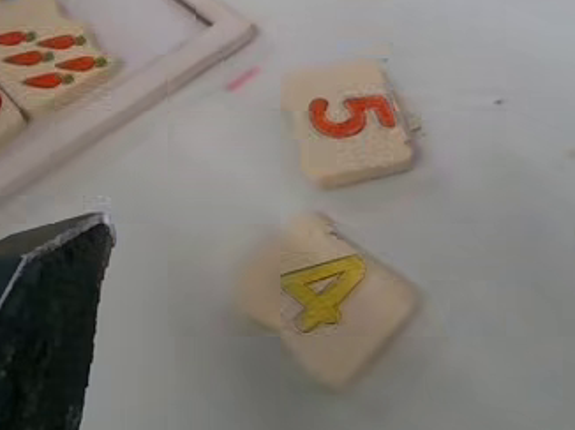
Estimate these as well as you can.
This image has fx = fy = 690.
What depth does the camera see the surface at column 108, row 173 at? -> 17.2 cm
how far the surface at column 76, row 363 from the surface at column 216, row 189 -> 8.5 cm
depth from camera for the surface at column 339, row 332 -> 14.6 cm
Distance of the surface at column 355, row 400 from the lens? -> 13.9 cm
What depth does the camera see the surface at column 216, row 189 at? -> 16.8 cm
